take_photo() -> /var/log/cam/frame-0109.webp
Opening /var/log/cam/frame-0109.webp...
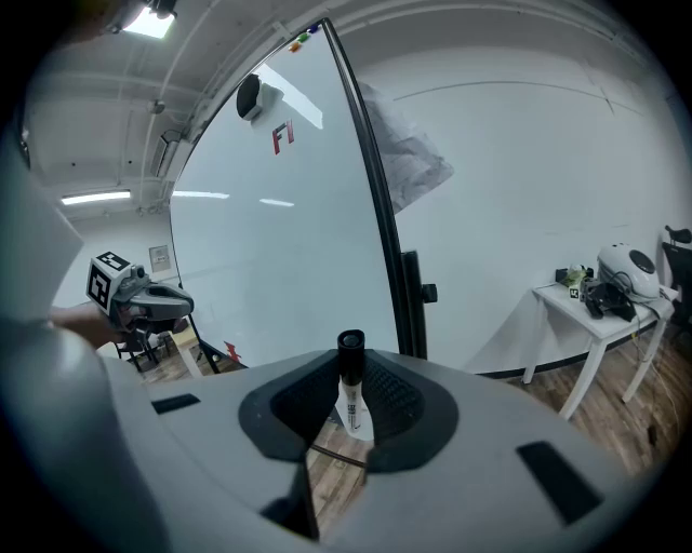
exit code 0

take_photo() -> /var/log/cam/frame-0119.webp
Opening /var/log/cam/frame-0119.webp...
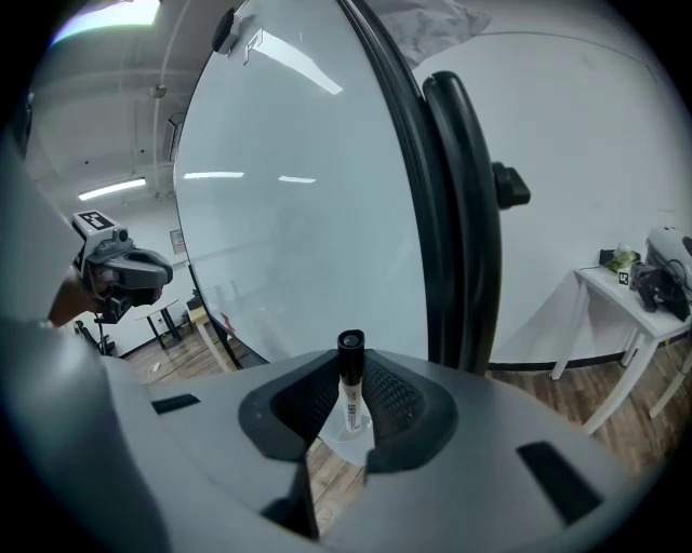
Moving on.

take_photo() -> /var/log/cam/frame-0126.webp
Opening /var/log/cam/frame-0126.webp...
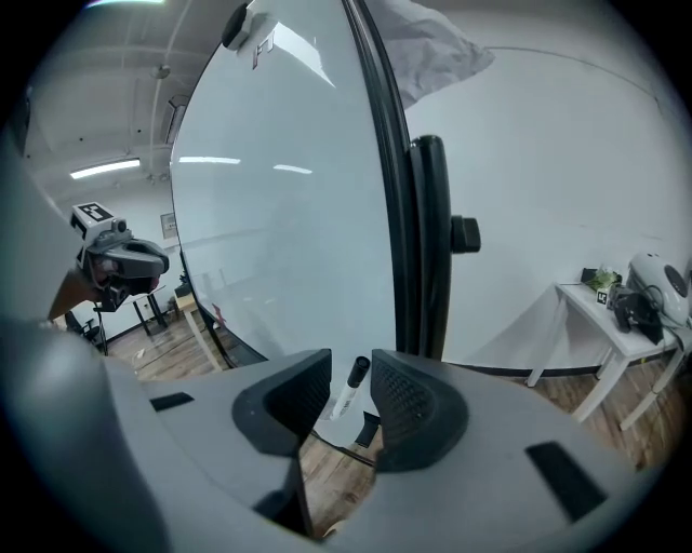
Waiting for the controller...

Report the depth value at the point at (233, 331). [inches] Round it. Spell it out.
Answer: Seventeen inches
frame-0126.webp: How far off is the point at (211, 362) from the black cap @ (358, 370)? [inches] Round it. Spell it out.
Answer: Seventy-two inches
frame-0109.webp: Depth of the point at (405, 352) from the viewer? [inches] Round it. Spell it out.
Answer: Nine inches
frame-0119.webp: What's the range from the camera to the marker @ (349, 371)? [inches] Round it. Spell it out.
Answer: Four inches
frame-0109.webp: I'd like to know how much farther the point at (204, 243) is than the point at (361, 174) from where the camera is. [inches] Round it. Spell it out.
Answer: Ten inches
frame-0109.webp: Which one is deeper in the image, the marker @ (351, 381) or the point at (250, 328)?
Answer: The point at (250, 328)
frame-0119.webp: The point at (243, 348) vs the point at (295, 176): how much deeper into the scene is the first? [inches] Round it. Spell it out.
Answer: Thirteen inches
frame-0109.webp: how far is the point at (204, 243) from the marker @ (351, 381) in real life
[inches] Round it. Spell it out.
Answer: Twenty-four inches
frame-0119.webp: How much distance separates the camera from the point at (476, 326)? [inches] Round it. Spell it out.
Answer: Three inches
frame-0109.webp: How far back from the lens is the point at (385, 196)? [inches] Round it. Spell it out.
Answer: Seven inches
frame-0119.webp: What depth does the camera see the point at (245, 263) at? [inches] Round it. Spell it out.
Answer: Nine inches
